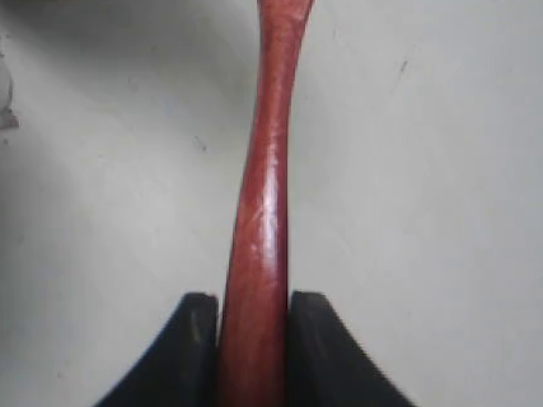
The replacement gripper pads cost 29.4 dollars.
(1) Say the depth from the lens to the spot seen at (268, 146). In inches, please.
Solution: 4.4 in.
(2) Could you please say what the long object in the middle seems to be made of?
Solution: It looks like polished or lacquered wood, though I can't be certain.
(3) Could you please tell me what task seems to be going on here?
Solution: The gripper seems to be picking up or holding a long, reddish-brown utensil-like object.
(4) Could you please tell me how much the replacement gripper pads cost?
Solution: 29.4 dollars
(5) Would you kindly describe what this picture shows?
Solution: A slender, glossy reddish-brown object extends up from between two dark gripper fingers, above a pale surface with a few small dark marks.
